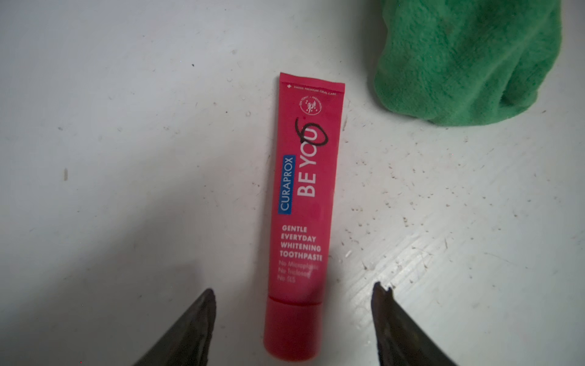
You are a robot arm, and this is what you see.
Answer this for the image: the green microfibre cloth at [468, 60] closer to the camera than the white tabletop at [126, 127]? Return a boolean. -> true
Answer this for the image: point [278, 118] closer to the camera than the red plastic toothpaste tube at [304, 206]? Return a boolean. -> false
Answer this for the image: point [62, 75] closer to the camera than point [248, 261]? Return a boolean. -> false
Answer this for the image: point [494, 177] closer to the camera than point [528, 31]? Return a boolean. -> false
the camera and point [428, 232] more than 0.3 m apart? Return a boolean. -> false
How far away does point [246, 183] sit from the point where this was shot? Measure in m. Number only. -> 0.129
Estimate the real-world distance between the white tabletop at [126, 127] and the red plastic toothpaste tube at [304, 206]. Measure in m. Number only. -> 0.130
need distance the green microfibre cloth at [468, 60] to point [278, 118]
Measure in m. Number only. -> 0.102
